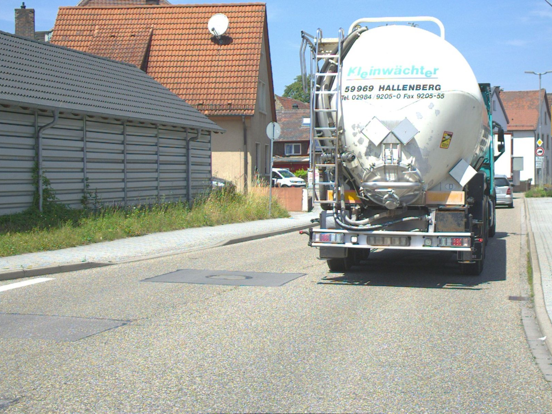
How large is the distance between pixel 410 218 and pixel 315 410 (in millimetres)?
9165

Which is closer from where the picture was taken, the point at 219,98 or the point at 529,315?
the point at 529,315

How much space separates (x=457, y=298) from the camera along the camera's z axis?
16.3 meters

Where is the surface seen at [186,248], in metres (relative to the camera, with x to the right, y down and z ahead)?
(-1.85, 0.86, 24.58)

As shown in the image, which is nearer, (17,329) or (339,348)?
(339,348)

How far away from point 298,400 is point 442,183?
8.76 meters

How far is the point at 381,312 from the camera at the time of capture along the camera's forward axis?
46.7 feet

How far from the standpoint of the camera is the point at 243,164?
1932 inches

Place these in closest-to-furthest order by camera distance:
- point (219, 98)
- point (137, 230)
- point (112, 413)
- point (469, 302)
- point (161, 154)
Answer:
point (112, 413) < point (469, 302) < point (137, 230) < point (161, 154) < point (219, 98)

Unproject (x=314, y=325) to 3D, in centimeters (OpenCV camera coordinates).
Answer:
(41, 127, 1282)

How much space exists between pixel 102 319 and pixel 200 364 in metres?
3.22

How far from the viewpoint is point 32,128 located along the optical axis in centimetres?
2544

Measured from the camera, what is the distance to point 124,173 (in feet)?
101

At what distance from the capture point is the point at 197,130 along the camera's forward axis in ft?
121

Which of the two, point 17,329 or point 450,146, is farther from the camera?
point 450,146

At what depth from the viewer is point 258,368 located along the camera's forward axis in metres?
9.86

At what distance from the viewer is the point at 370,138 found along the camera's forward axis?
1650cm

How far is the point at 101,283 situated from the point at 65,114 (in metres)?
9.68

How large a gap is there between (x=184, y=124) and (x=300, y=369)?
24470mm

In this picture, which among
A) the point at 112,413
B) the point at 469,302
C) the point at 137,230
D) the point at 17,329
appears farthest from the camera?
the point at 137,230

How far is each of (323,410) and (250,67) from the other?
141 feet

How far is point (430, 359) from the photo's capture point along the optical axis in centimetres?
1060

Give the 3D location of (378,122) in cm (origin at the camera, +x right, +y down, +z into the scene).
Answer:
(142, -116, 1640)
